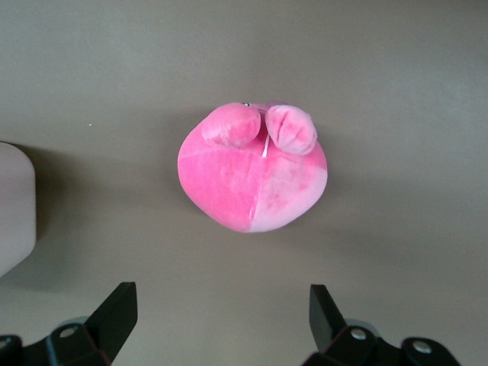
how far forward must the claw go to be level with the toy @ (253, 170) About 151 mm
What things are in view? A pink plush object, part of a white rounded object, and two black gripper fingers on a grey surface.
Does the toy @ (253, 170) lie on the left-hand or right-hand side of the gripper? Right
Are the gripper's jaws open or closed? open
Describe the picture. A round pink plush item with two rounded nubs lies on a plain grey surface, with black gripper fingers at the bottom and a white object at the left edge.
